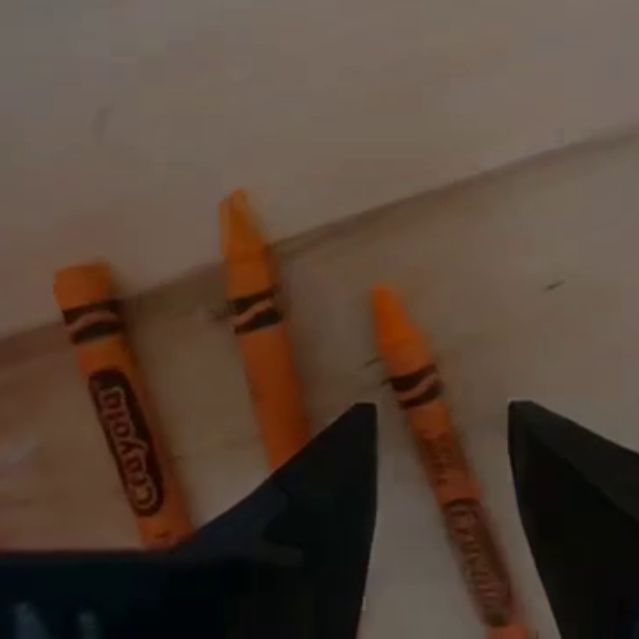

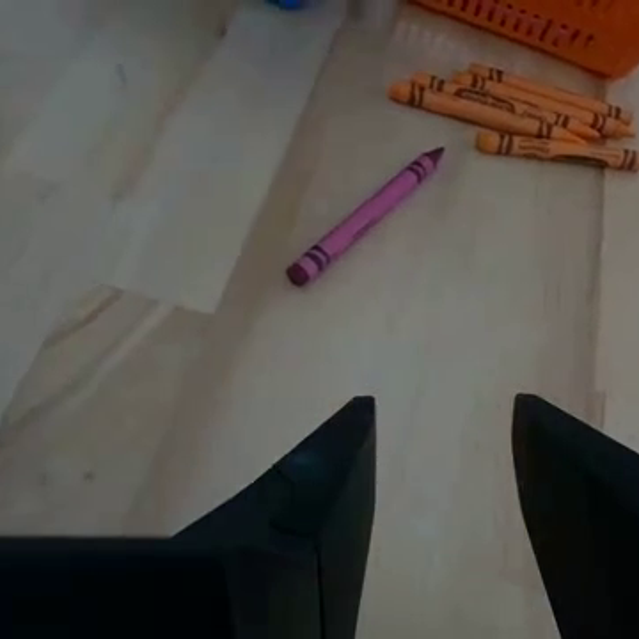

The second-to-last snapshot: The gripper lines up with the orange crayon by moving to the left.
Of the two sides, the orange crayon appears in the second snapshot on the right.
